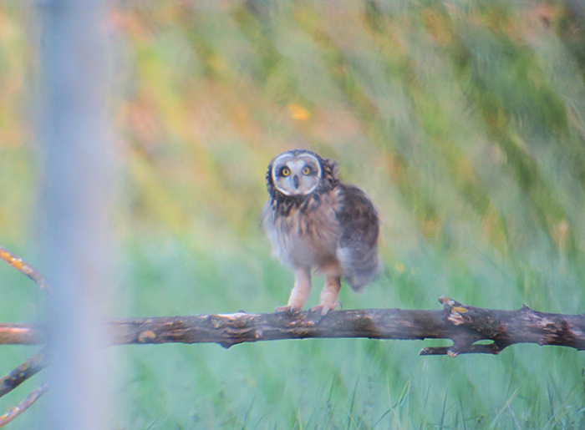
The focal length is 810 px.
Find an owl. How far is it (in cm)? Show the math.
Position in the image: (318, 228)
Edge pixels: (292, 151), (338, 305)
Apparent size = √((338 − 292)² + (305 − 151)²) = 161 px
Actual size ≈ 32.0 cm
Distance = focal length × actual size ÷ apparent size = 810 × 32.0 ÷ 161 = 161.0 cm
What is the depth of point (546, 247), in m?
1.479
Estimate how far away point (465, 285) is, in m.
1.575
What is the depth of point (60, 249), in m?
0.885
